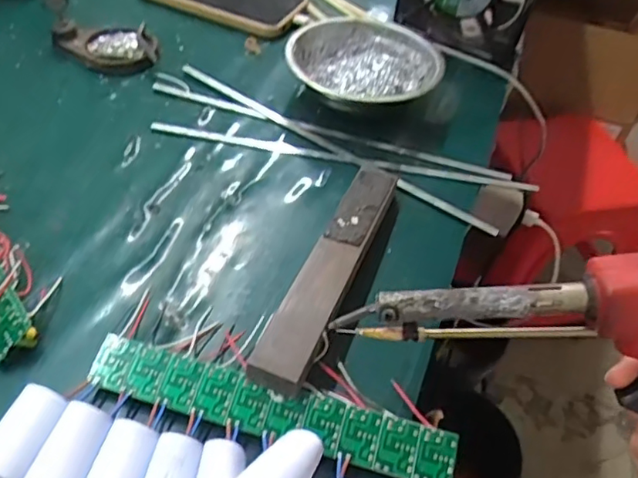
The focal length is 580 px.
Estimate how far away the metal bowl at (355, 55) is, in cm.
49.7
